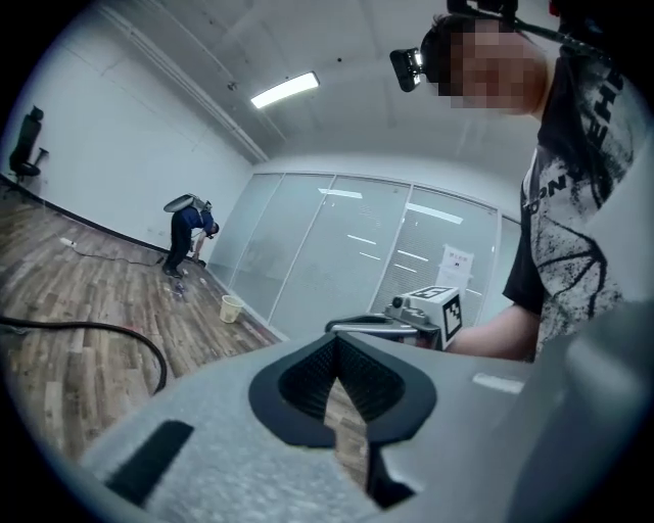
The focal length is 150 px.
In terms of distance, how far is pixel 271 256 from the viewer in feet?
7.037

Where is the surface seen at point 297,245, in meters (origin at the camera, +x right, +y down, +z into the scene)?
(-0.467, -0.217, 2.030)

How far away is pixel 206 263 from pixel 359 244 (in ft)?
10.547

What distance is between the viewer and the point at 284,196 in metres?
2.395

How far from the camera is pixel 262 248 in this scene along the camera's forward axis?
225.9cm

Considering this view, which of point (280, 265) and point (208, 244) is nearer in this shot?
point (280, 265)

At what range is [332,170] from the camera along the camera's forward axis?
7.086ft

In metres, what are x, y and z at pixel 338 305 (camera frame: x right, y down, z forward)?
(0.065, 0.478, 1.631)

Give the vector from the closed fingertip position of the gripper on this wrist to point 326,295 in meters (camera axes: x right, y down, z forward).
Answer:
(-0.079, 0.329, 1.599)

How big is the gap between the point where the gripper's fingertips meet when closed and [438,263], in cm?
166.4

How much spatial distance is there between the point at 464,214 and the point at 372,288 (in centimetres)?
134.9

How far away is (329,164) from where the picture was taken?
87.08 inches

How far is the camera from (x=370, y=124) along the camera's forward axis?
211.3 centimetres

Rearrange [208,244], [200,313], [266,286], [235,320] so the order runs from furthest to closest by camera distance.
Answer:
[208,244]
[266,286]
[235,320]
[200,313]

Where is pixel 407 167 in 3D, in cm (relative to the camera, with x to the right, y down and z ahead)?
(98.0, -125.4, 173.5)

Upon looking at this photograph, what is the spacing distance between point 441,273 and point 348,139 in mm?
2514

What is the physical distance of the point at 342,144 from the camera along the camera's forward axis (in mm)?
2244

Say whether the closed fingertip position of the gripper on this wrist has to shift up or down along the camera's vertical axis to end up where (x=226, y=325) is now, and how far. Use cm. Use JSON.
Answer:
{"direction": "down", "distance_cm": 65.3}

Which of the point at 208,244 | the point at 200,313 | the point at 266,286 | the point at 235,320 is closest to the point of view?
the point at 200,313

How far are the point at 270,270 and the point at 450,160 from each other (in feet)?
9.501

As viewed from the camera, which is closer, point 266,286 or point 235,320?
point 235,320

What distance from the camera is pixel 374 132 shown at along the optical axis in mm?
2085

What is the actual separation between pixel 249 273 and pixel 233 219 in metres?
1.438

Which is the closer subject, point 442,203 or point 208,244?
point 442,203

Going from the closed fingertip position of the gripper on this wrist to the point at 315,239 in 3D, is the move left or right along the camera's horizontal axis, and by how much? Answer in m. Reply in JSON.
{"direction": "left", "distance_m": 0.232}

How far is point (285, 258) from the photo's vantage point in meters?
2.042

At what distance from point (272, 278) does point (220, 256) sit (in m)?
1.560
